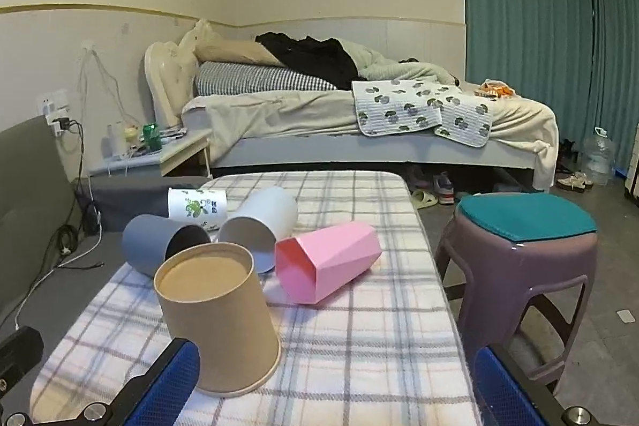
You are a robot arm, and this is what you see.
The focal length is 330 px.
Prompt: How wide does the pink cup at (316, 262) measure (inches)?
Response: 2.3 in

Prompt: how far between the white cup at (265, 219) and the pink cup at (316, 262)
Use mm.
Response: 91 mm

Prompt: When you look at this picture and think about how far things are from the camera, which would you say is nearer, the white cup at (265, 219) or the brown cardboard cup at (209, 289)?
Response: the brown cardboard cup

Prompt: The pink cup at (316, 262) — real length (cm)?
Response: 10.8 cm

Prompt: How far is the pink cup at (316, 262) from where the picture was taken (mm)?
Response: 277 mm

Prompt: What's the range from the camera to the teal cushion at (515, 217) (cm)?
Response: 55.7 cm

